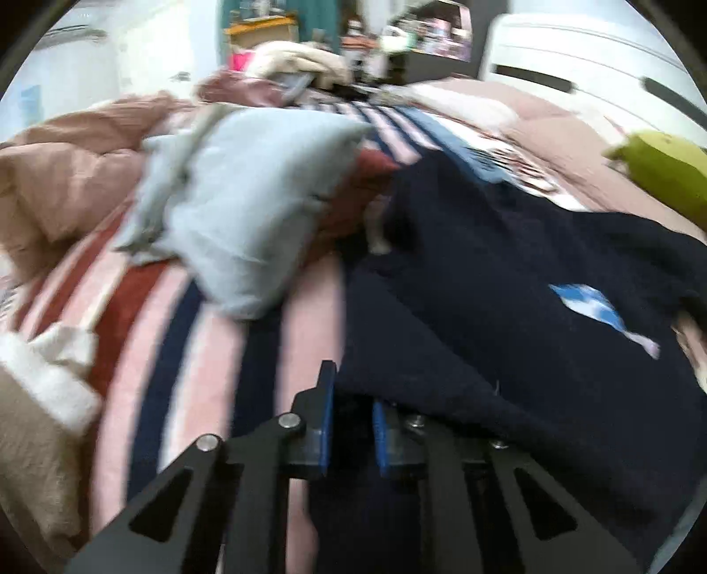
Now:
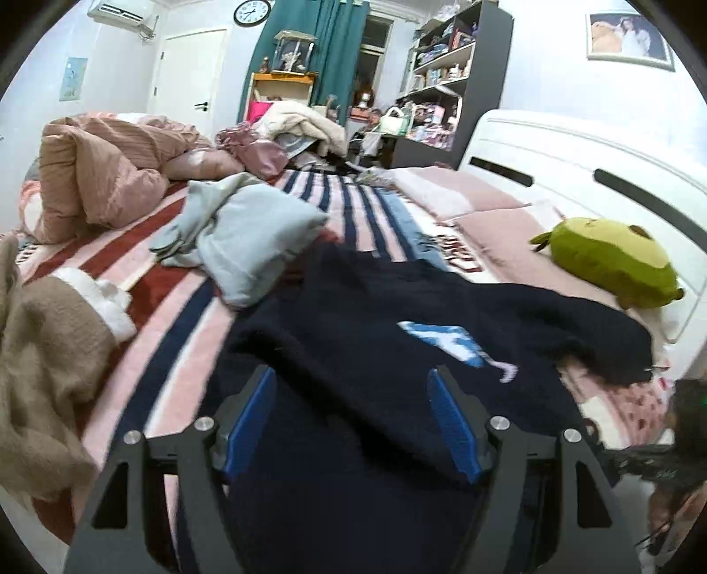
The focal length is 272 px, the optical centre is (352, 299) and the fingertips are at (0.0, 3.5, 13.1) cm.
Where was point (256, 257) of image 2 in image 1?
[256, 219]
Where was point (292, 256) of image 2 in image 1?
[320, 203]
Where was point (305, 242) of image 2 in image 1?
[336, 173]
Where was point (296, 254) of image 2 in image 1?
[328, 198]
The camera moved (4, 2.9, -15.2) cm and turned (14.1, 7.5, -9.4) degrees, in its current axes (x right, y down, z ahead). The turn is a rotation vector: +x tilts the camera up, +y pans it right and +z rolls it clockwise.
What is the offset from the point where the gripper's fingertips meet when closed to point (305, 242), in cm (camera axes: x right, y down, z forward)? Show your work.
Match in image 1: (336, 173)
Lens distortion: too large to triangulate
Depth ≈ 35.0 cm
Right of the camera ≈ -6.3 cm
Down from the camera ≈ -7.6 cm
From the fingertips = (right, down, depth) − fingertips = (-6.3, -7.6, 35.0) − (0.0, 3.5, 13.1) = (-6.3, -11.1, 21.9) cm
Between the fingers? no
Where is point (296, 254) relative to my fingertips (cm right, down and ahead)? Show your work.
Match in image 1: (328, 198)
Lens distortion: small
Without the rotation = (328, 198) rotated by (-14.1, -7.5, 9.4) degrees = (305, 263)
Disparity in x = 305 − 296 = 9 px, too small to triangulate
Depth ≈ 35.2 cm
Right of the camera ≈ -7.4 cm
Down from the camera ≈ -6.0 cm
From the fingertips = (right, down, depth) − fingertips = (-7.4, -6.0, 35.2) − (0.0, 3.5, 13.1) = (-7.4, -9.5, 22.1) cm
Between the fingers? no
